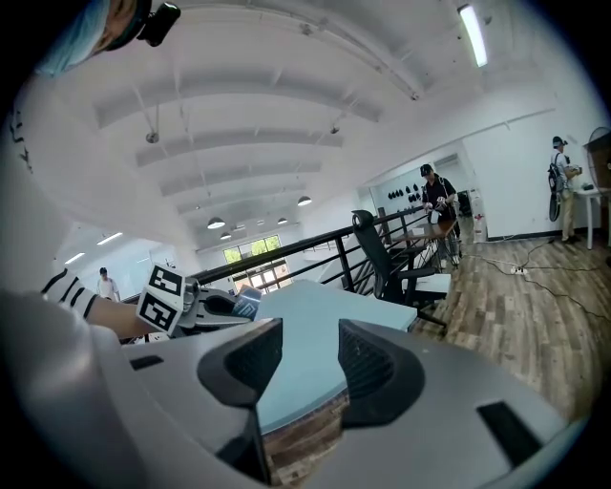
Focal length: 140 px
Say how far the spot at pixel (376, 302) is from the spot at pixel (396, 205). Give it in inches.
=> I get 249.1 in.
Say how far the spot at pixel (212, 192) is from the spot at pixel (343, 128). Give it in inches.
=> I get 183.7 in.
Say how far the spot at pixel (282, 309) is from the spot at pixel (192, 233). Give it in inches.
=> I get 269.5 in.
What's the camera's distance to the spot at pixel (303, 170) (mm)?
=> Close to 5144 mm.
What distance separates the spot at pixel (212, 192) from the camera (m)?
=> The spot at pixel (212, 192) sits about 4.297 m away.
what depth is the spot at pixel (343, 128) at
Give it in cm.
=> The camera is 348.2 cm from the spot at pixel (343, 128).
